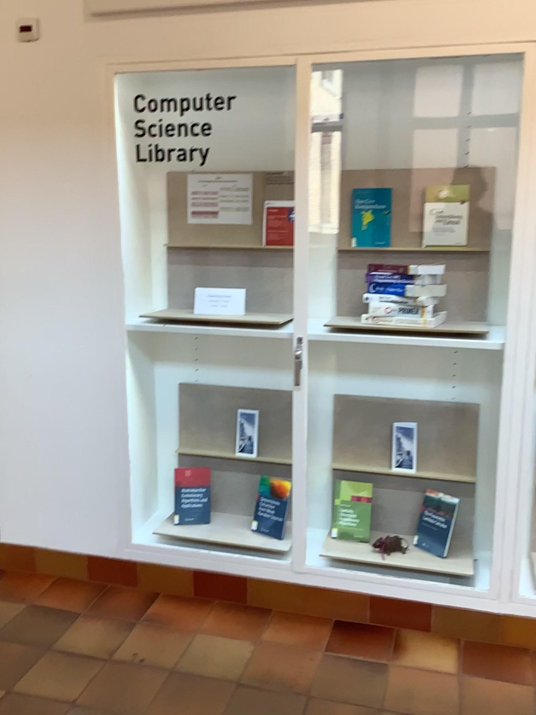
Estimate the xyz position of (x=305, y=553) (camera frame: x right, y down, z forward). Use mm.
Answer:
(160, 829, 3075)

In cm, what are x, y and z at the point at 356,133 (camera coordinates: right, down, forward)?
(36, -91, 291)

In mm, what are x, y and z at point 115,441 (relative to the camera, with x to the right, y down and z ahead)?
(-639, 355, 3045)

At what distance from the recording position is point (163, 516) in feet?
10.6

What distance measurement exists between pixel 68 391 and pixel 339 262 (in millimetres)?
1269

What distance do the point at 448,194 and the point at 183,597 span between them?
6.43 ft

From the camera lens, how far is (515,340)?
2.55m

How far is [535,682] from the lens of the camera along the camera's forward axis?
251 cm

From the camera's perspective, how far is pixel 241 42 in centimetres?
257

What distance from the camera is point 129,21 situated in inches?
105

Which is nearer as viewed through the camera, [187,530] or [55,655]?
[55,655]

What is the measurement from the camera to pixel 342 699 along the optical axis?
2435 mm

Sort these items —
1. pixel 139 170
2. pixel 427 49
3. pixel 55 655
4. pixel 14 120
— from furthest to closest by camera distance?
1. pixel 139 170
2. pixel 14 120
3. pixel 55 655
4. pixel 427 49

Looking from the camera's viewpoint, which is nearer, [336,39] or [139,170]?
[336,39]

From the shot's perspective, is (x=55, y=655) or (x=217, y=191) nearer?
(x=55, y=655)

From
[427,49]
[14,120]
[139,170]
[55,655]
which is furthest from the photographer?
[139,170]

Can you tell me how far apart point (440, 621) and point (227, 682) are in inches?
34.0

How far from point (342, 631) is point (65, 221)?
196 cm

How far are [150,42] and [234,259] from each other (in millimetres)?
927

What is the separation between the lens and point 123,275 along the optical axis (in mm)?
2936

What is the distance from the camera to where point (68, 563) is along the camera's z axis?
324cm

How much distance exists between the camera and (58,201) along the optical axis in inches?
114

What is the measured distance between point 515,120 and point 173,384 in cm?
181
